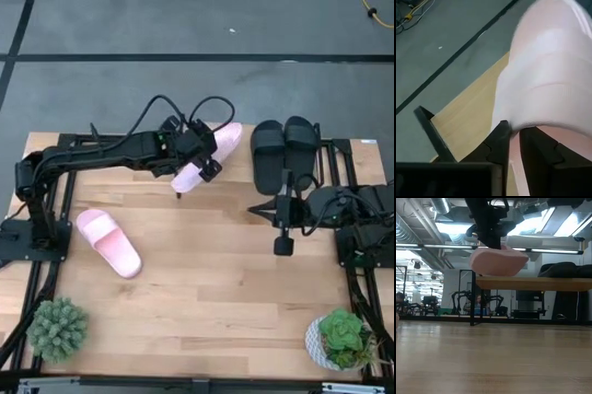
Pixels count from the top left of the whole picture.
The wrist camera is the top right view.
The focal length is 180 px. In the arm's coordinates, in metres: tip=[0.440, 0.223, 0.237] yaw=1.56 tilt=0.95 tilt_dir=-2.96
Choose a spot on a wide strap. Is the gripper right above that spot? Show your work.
Wide strap: pixel (557, 81)
Going straight down, the gripper lands at: (526, 164)
Gap right in the picture ≈ 0.033 m
Gap up in the picture ≈ 0.026 m
Picture right, in the arm's axes = (cos(yaw), sin(yaw)) = (cos(1.56), sin(1.56)) = (0.011, 1.000)
Picture up, in the arm's axes = (-sin(yaw), cos(yaw)) = (-1.000, 0.011)
Move = gap right × picture right + gap up × picture up = 0.033 × (0.011, 1.000) + 0.026 × (-1.000, 0.011) = (-0.026, 0.033) m
Target = tip + move = (0.440, 0.223) + (-0.026, 0.033) = (0.414, 0.256) m
Length of the move = √((-0.026)² + 0.033²) = 0.042 m
Lined up (within 0.02 m)? 0.042 ≥ 0.02, so no
